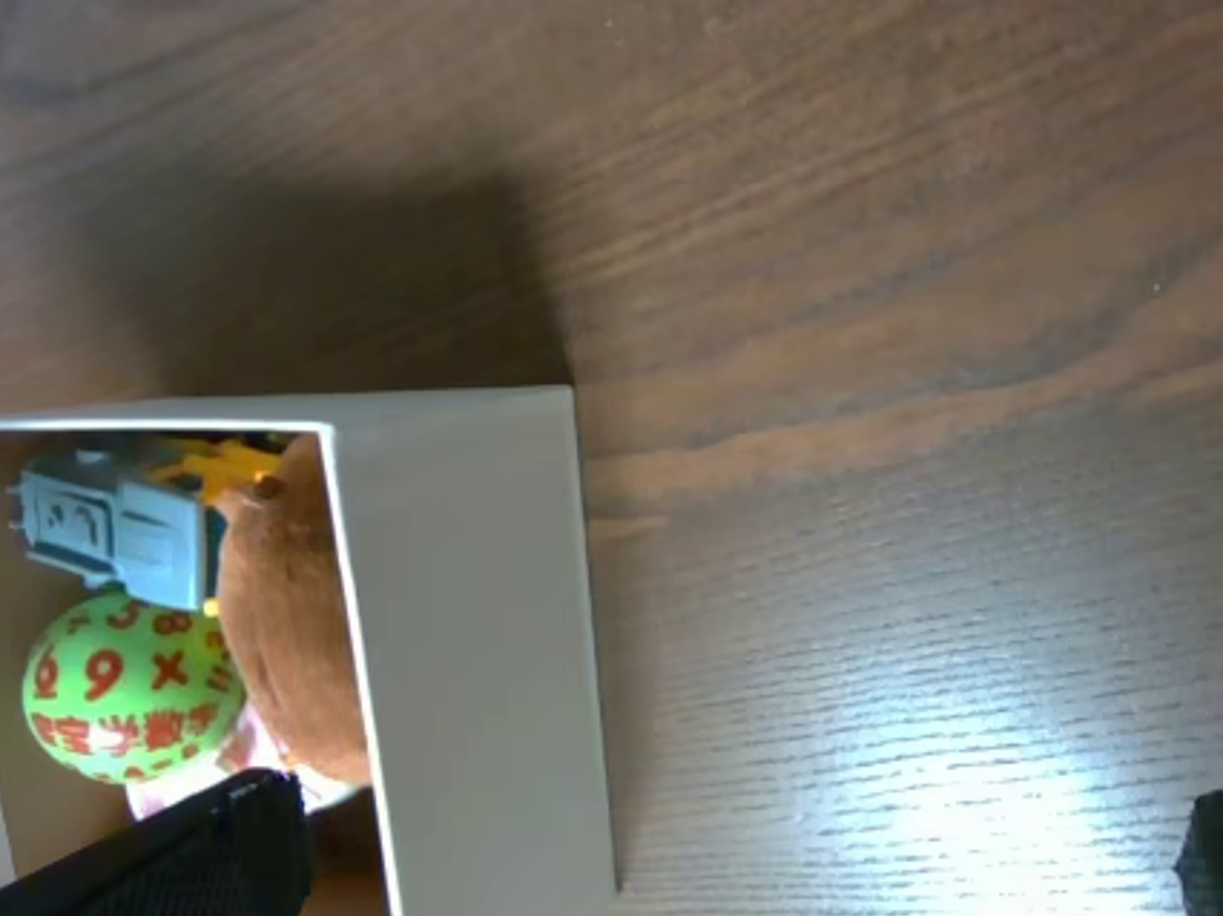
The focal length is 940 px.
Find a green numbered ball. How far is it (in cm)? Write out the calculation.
Location: (130, 676)
Edge pixels: (93, 602), (164, 771)
Size in pixels = √((164 − 93)² + (771 − 602)²) = 183 px
Actual size ≈ 6.0 cm
Distance from the camera = focal length × actual size ÷ size in pixels = 940 × 6.0 ÷ 183 = 30.8 cm
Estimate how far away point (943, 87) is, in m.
0.24
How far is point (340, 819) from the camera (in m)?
0.36
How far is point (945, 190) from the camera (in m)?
0.25
